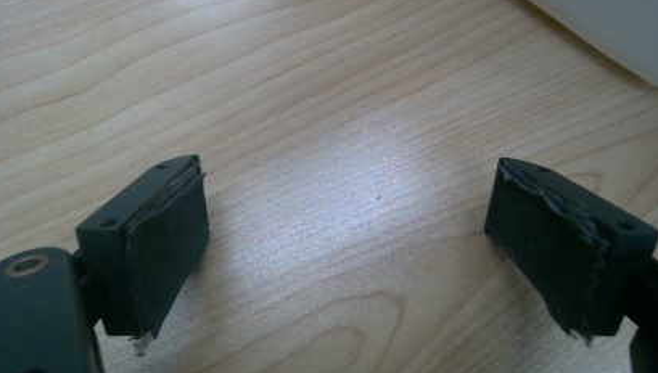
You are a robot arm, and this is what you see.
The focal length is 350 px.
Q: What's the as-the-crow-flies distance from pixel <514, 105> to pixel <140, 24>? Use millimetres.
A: 170 millimeters.
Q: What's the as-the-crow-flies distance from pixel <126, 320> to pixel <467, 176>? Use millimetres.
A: 118 millimeters.
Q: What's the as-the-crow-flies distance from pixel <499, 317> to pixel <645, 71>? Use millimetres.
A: 123 millimeters.
